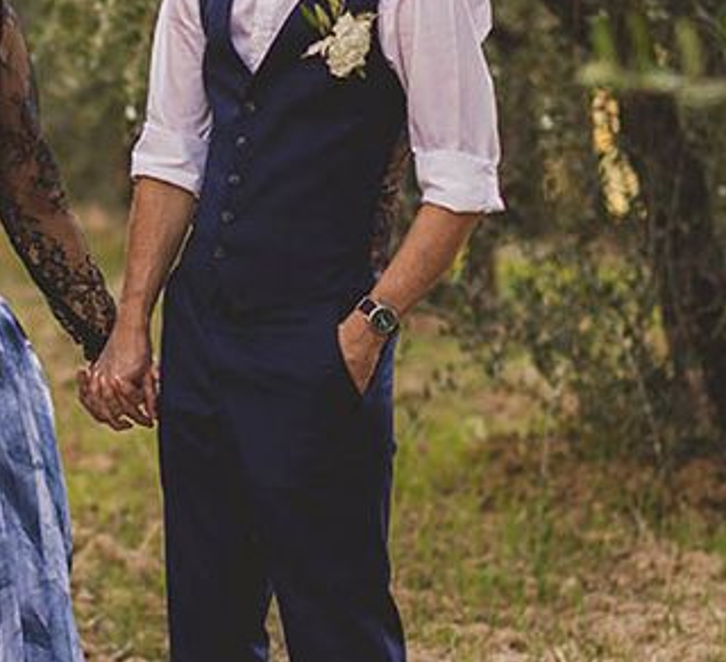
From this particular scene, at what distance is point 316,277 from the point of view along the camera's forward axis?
377 centimetres

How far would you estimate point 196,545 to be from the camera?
13.1ft

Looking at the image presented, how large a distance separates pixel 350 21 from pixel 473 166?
0.35 meters

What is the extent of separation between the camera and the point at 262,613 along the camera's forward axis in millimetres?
4088

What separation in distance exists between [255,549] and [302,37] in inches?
40.9

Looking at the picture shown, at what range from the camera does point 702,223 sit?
791 centimetres

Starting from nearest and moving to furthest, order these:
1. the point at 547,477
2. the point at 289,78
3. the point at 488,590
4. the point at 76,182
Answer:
the point at 289,78 < the point at 488,590 < the point at 547,477 < the point at 76,182

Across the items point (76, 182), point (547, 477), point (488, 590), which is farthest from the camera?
point (76, 182)

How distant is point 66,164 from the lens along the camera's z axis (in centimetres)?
2573

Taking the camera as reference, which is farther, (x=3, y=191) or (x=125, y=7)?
(x=125, y=7)

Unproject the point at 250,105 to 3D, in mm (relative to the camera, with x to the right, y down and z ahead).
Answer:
(-213, -428, 3783)

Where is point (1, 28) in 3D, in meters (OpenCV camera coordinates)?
(-0.75, -0.63, 4.15)

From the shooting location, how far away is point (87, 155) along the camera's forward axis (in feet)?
82.5

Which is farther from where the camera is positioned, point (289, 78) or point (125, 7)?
point (125, 7)

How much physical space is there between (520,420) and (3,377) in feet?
20.1

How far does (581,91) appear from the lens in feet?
26.6

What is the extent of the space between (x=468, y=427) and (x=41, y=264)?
5.59 m

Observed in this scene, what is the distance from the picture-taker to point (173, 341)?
393 cm

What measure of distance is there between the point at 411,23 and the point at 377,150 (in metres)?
0.27

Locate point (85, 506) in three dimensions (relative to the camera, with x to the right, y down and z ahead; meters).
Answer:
(-1.21, 0.76, 8.68)

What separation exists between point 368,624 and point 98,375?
0.76 m

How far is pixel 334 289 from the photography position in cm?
378
